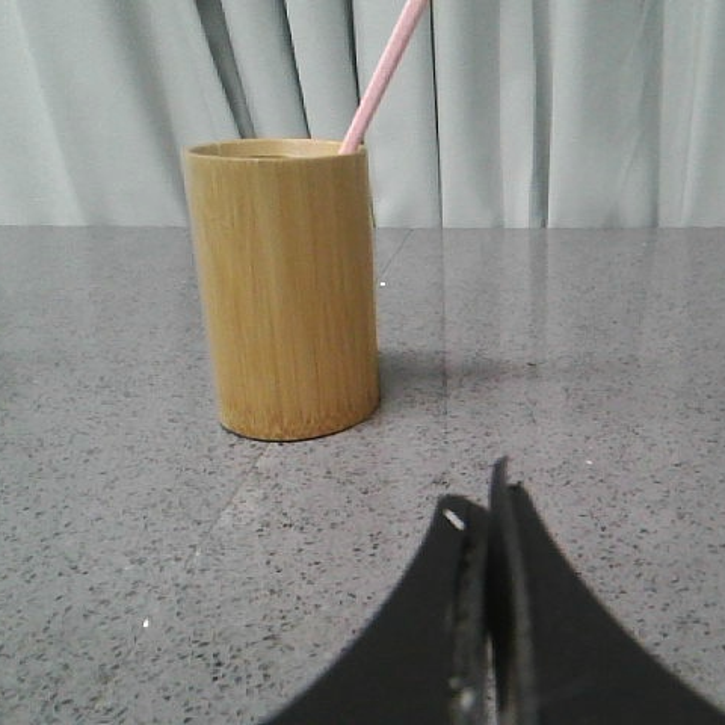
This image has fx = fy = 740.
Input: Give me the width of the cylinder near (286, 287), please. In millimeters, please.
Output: 78 mm, roughly.
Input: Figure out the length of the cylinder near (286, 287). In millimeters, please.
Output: It's 149 mm long.
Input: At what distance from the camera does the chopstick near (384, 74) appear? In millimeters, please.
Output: Looks like 323 mm.
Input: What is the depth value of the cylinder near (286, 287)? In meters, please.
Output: Estimated at 0.323 m.
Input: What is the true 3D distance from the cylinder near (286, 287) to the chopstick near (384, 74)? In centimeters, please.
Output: Roughly 10.1 cm in a straight line.
